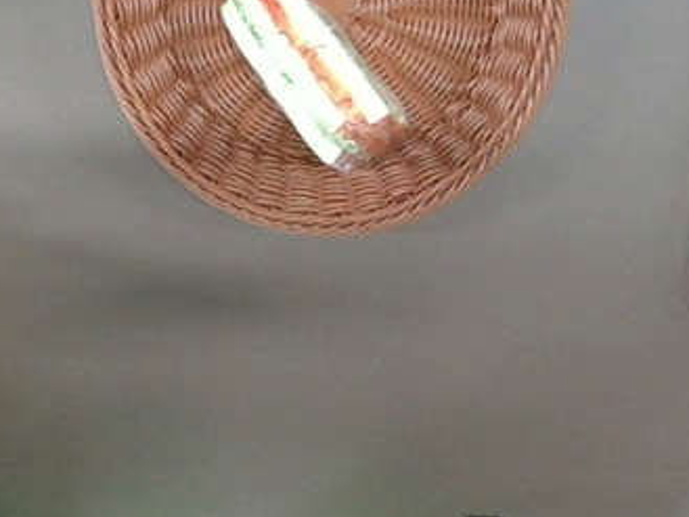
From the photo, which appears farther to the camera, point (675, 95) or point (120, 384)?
point (120, 384)

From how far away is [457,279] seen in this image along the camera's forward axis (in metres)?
0.631

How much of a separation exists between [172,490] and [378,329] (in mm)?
234

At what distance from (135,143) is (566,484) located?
1.489ft

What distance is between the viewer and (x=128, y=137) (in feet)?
1.919

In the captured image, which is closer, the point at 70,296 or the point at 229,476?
the point at 70,296

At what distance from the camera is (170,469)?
68.9 cm

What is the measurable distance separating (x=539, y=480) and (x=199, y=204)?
0.369 meters

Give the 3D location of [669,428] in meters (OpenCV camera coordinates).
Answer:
(0.265, 0.140, 0.682)

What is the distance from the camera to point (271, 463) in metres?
0.688

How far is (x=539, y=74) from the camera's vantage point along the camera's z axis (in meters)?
0.524

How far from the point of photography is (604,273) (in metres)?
0.632

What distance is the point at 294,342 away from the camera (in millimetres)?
647

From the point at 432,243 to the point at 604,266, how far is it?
5.20 inches

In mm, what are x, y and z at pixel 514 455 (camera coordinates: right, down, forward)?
(141, 165, 689)

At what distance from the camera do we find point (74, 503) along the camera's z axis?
27.55 inches

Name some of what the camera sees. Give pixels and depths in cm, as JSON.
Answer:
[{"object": "reddish-brown wicker basket", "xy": [160, 70], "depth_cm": 54.4}, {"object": "sandwich", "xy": [306, 70], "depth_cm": 47.9}]

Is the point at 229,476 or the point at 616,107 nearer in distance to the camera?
the point at 616,107
